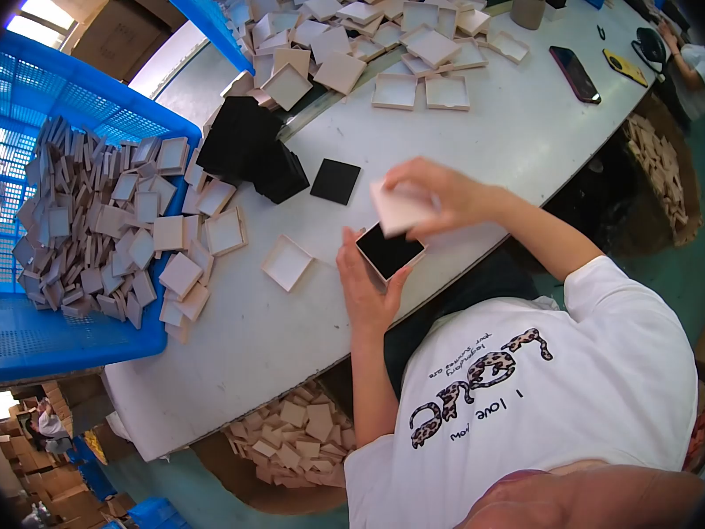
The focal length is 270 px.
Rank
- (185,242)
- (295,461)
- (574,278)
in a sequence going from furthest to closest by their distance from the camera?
1. (295,461)
2. (185,242)
3. (574,278)

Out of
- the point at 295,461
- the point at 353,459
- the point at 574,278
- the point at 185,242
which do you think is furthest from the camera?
the point at 295,461

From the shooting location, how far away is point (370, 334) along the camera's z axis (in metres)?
0.389

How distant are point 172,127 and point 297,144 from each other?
0.338 m

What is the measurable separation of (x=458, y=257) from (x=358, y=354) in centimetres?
22.4

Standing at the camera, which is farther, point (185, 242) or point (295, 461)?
point (295, 461)

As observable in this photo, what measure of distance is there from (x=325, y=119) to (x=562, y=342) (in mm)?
519

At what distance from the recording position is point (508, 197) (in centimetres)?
31.2

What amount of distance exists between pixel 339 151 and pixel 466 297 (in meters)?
0.370

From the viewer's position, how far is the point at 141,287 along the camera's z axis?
0.515 meters

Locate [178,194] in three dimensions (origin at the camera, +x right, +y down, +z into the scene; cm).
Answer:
(-40.4, -16.2, 52.4)

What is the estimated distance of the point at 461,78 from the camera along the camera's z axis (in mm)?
409

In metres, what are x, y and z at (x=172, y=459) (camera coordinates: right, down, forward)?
(-1.451, 1.559, 1.391)

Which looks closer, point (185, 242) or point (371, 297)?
point (371, 297)

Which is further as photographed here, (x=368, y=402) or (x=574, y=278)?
(x=368, y=402)

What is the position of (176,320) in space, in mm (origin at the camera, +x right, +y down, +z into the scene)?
(-389, 122, 501)

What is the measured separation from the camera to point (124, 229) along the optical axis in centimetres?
49.6

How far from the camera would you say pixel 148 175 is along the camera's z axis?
0.508 metres

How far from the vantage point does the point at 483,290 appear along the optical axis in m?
0.505

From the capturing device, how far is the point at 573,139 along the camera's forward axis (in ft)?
1.184

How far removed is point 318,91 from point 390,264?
1.292 feet

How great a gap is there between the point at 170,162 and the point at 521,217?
702 millimetres

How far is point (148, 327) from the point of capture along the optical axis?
0.534m
